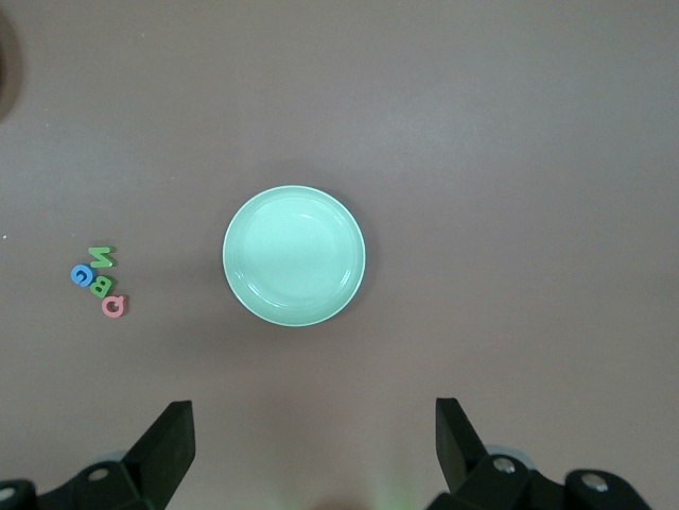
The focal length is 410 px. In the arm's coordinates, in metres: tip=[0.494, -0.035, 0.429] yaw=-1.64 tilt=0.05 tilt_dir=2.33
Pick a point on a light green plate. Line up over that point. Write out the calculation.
Light green plate: pixel (293, 255)
Where the gripper would land: (341, 252)
Gap right in the picture: about -0.070 m
Gap up in the picture: about -0.004 m
Picture right, in the arm's axes = (cos(yaw), sin(yaw)) = (cos(-1.64), sin(-1.64)) = (-0.069, -0.998)
Picture up, in the arm's axes = (-sin(yaw), cos(yaw)) = (0.998, -0.069)
Move = gap right * picture right + gap up * picture up = -0.070 * (-0.069, -0.998) + (-0.004) * (0.998, -0.069) = (0.001, 0.070) m
Target = tip + move = (0.494, -0.035) + (0.001, 0.070) = (0.495, 0.035) m
Length of the move = sqrt(0.001^2 + 0.070^2) = 0.070 m
Already lined up (within 0.02 m)? 0.070 >= 0.02, so no
